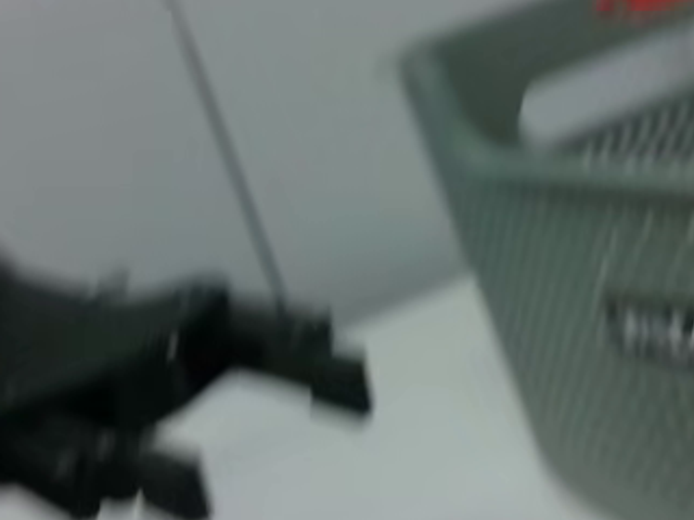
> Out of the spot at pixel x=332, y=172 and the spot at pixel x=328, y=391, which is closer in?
The spot at pixel x=328, y=391.
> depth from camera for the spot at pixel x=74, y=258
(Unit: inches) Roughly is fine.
Approx. 35 in.
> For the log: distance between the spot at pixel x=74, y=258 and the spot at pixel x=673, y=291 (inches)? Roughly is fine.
Approx. 23 in.
